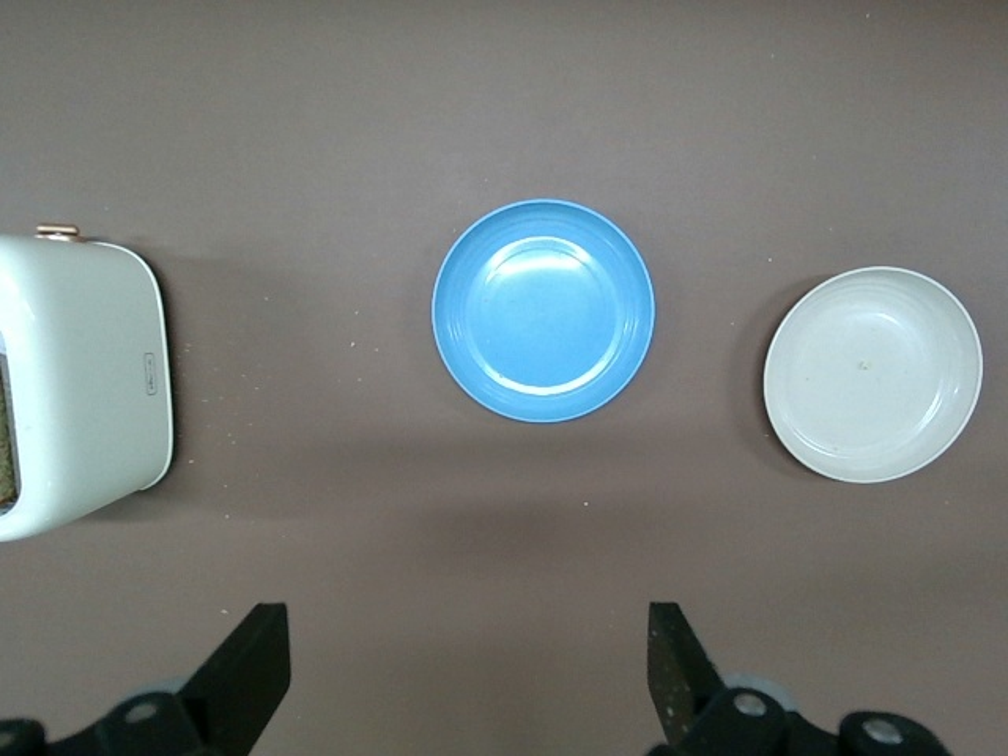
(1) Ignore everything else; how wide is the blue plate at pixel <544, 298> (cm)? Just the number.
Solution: 20.0
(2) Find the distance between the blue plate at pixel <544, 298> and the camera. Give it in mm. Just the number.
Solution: 561
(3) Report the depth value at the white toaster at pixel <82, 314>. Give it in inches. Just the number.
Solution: 18.0
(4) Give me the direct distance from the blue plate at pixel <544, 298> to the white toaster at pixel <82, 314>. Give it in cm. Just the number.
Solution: 37.0
